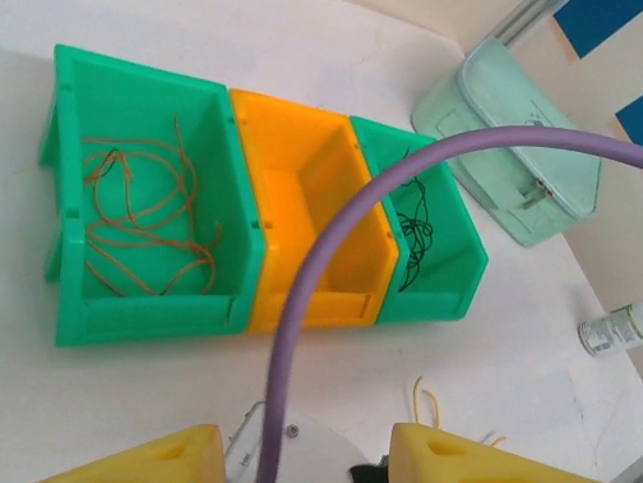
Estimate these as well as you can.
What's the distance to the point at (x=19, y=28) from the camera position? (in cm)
It's roughly 39.2 cm from the lens.

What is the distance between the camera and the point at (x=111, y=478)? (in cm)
Around 6.8 cm.

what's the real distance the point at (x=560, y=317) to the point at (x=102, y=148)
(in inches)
Just about 22.9 in.

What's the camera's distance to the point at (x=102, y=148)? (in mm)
372 mm.

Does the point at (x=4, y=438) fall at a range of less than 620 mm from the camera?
Yes.

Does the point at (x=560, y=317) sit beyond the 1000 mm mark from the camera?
No.

